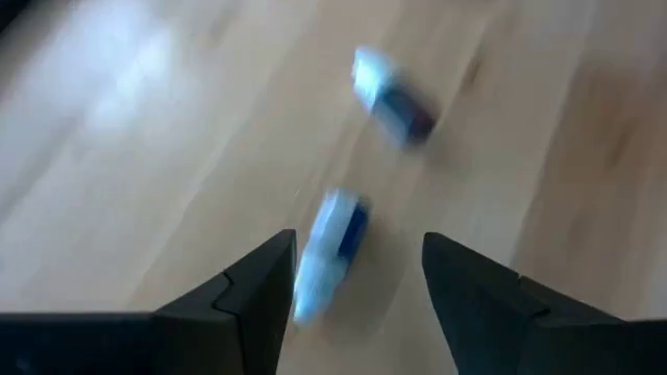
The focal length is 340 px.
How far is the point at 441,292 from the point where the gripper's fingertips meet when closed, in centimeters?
2.7

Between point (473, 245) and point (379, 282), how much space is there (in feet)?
0.135

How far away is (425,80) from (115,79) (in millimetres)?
179

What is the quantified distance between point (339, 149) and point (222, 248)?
7.0 cm

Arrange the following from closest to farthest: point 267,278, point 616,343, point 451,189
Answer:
point 616,343
point 267,278
point 451,189

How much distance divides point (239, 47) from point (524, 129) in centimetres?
15.7

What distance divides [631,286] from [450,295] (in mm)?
87

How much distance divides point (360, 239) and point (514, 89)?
0.339 ft

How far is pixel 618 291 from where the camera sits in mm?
124

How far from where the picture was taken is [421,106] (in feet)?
0.484

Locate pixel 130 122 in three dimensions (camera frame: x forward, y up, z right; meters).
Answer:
(0.185, 0.038, -0.113)

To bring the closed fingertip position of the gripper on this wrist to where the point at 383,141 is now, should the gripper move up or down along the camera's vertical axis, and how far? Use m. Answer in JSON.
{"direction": "up", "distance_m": 0.042}

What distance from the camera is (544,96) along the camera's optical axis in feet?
0.511

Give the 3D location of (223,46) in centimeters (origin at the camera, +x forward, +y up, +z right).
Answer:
(19.6, 8.4, -6.5)

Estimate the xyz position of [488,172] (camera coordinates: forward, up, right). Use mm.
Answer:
(147, 8, 67)

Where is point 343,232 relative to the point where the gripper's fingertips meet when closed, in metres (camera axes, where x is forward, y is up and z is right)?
(0.019, 0.003, -0.007)

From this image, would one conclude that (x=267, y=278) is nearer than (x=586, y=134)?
Yes

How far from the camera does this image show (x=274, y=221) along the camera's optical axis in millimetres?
153

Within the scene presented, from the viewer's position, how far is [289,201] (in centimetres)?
15.5

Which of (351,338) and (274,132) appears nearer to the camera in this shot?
(351,338)

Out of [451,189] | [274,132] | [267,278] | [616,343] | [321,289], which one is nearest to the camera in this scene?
[616,343]

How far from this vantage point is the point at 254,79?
18.3 cm

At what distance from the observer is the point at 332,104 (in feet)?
0.559

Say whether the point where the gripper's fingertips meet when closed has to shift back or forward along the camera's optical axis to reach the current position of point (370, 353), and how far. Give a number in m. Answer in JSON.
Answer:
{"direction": "forward", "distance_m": 0.018}

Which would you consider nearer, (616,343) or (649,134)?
(616,343)

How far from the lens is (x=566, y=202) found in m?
0.137

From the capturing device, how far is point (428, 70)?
170mm
